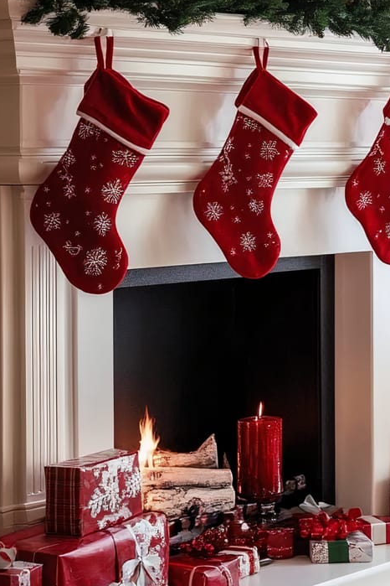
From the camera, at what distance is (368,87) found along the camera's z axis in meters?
3.95

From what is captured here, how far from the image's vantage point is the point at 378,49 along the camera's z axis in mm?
3811

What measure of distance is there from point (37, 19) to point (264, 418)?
160cm

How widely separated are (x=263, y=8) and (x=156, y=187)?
547 mm

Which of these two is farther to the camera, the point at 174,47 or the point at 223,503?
the point at 223,503

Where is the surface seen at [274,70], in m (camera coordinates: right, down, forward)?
(0.23, -0.63, 3.65)

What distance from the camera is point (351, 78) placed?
387cm

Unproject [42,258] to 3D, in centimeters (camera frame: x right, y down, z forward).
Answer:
(-37, -8, 315)

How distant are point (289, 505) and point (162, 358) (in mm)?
700

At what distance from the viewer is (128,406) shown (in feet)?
12.7

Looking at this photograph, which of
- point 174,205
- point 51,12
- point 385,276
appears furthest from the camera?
point 385,276

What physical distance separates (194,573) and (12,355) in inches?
34.3

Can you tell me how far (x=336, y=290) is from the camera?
4261 mm

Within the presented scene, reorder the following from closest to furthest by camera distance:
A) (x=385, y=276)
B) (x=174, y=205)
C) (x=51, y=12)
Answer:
(x=51, y=12)
(x=174, y=205)
(x=385, y=276)

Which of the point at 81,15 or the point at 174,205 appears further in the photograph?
the point at 174,205

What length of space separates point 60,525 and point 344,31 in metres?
1.57

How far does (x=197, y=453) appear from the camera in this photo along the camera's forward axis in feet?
12.8

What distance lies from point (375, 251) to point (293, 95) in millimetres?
673

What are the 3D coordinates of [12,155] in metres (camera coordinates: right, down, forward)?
(-0.43, -0.32, 3.05)

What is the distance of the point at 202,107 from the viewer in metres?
3.51

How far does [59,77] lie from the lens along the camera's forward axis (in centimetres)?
311

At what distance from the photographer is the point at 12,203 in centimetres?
310

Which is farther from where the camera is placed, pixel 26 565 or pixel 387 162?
pixel 387 162
